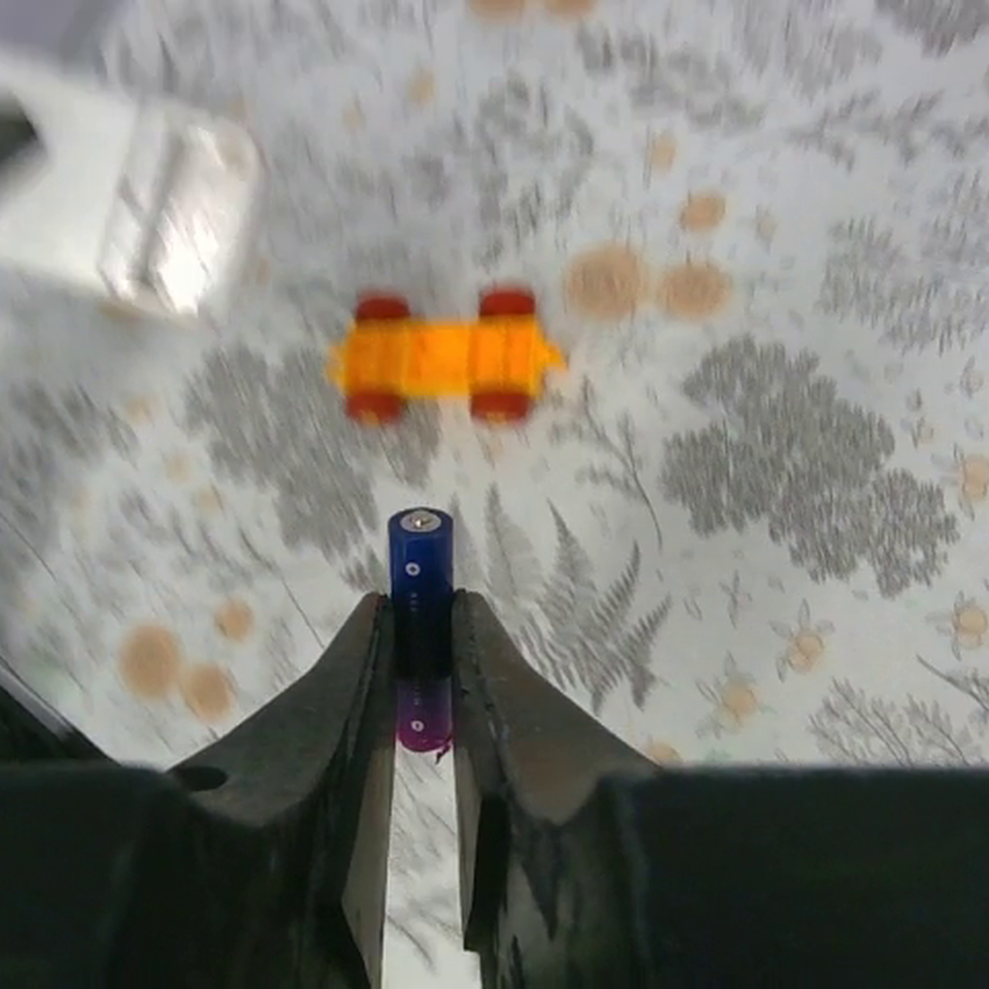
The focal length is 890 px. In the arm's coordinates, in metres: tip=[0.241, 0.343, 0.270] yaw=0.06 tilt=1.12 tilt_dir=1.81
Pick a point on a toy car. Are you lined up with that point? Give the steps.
Toy car: at (404, 359)
Where the gripper would land, going straight down: (643, 663)
Error right in the picture ≈ -0.100 m
Error up in the picture ≈ 0.144 m
Picture right, in the arm's axes = (cos(yaw), sin(yaw)) = (cos(0.06), sin(0.06)) = (0.998, 0.060)
Picture up, in the arm's axes = (-sin(yaw), cos(yaw)) = (-0.060, 0.998)
Move = error right × picture right + error up × picture up = -0.100 × (0.998, 0.060) + 0.144 × (-0.060, 0.998) = (-0.108, 0.138) m
New position = tip + move = (0.241, 0.343) + (-0.108, 0.138) = (0.133, 0.481) m
Length of the move = √((-0.108)² + 0.138²) = 0.175 m
Lined up (within 0.02 m)? 0.175 ≥ 0.02, so no
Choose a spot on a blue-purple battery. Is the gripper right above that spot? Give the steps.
Blue-purple battery: at (423, 586)
Where the gripper would land, going straight down: (643, 663)
Error right in the picture ≈ 0.004 m
Error up in the picture ≈ 0.003 m
Picture right, in the arm's axes = (cos(yaw), sin(yaw)) = (cos(0.06), sin(0.06)) = (0.998, 0.060)
Picture up, in the arm's axes = (-sin(yaw), cos(yaw)) = (-0.060, 0.998)
Move = error right × picture right + error up × picture up = 0.004 × (0.998, 0.060) + 0.003 × (-0.060, 0.998) = (0.004, 0.003) m
New position = tip + move = (0.241, 0.343) + (0.004, 0.003) = (0.245, 0.346) m
Length of the move = √(0.004² + 0.003²) = 0.005 m
Lined up (within 0.02 m)? 0.005 < 0.02, so yes
